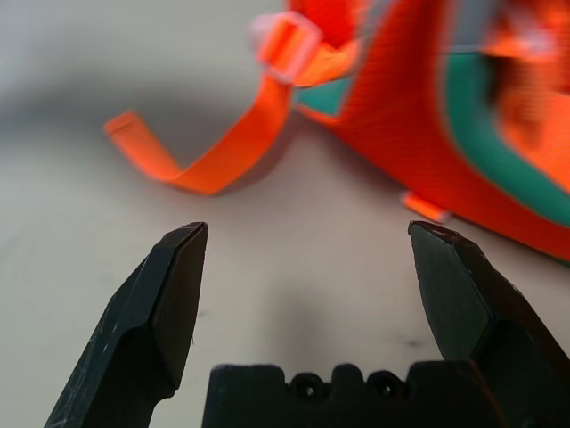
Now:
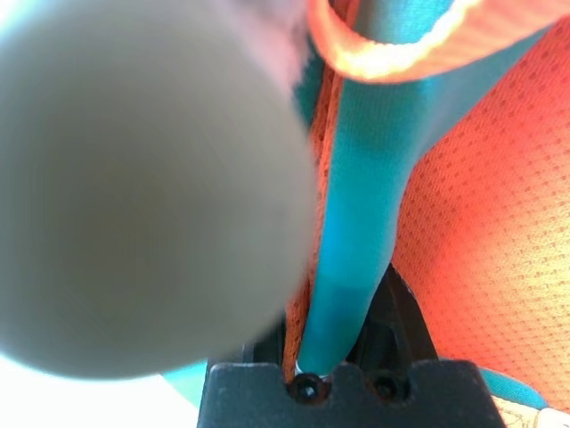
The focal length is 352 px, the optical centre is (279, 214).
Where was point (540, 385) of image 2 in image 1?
out of view
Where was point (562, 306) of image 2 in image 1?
out of view
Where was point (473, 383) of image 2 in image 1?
on the gripper
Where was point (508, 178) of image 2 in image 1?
out of view
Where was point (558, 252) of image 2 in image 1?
out of view
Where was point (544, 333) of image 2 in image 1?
out of view
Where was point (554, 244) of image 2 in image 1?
out of view
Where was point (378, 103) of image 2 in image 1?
out of view
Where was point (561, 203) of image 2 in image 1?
out of view
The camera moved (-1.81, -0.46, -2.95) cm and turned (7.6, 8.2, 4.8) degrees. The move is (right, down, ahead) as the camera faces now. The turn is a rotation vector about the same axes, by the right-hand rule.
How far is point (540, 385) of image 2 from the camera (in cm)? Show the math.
Match in image 1: out of view, so can't triangulate
Depth by eye ≈ 12.1 cm
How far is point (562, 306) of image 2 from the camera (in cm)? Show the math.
Match in image 1: out of view, so can't triangulate
Depth by eye ≈ 10.9 cm
